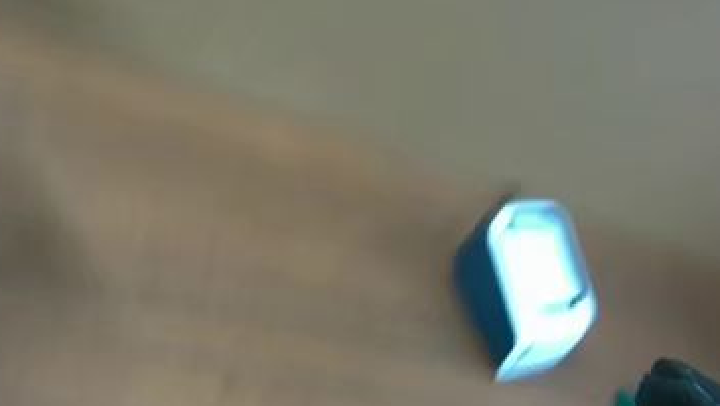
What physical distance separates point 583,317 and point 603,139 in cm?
21.7

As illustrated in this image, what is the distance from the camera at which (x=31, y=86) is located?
0.53 m

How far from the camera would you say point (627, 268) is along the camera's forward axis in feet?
2.45

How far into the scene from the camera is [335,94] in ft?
2.11

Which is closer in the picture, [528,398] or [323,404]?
[323,404]

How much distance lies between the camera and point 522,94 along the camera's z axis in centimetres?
65.0

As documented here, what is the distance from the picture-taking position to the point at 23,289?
42.6 centimetres

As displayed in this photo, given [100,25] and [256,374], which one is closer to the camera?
[256,374]

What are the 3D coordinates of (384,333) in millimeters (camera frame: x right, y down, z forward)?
(18, 105, 541)

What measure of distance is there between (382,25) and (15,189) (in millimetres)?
335

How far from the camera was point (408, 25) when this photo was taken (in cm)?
58.6

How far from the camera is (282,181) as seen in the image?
597mm

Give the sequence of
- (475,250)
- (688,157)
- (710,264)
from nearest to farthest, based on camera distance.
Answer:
(475,250) → (688,157) → (710,264)

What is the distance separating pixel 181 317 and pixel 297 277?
4.15 inches

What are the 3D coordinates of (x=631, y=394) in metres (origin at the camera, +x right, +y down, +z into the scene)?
(0.036, 0.026, 0.093)

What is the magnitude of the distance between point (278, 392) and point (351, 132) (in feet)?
0.99

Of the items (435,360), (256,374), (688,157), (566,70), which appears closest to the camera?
(256,374)

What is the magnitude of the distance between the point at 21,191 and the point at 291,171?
0.23 metres

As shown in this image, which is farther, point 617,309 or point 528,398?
point 617,309

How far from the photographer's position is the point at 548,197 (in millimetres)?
766

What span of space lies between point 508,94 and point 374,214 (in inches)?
6.93

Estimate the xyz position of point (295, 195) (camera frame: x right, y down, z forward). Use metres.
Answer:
(-0.060, -0.007, 0.592)

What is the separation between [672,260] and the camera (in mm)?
799
